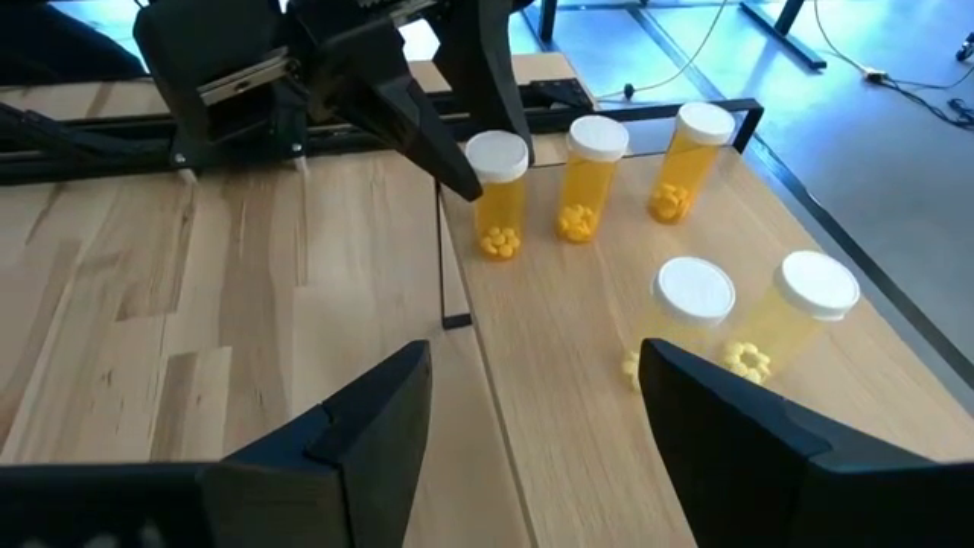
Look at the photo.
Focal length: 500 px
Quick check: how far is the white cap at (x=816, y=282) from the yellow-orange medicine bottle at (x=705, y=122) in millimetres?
97
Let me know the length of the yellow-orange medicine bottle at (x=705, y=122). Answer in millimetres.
64
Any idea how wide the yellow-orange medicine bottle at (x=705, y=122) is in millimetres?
24
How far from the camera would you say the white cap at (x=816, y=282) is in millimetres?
171
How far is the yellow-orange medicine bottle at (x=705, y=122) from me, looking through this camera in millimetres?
232
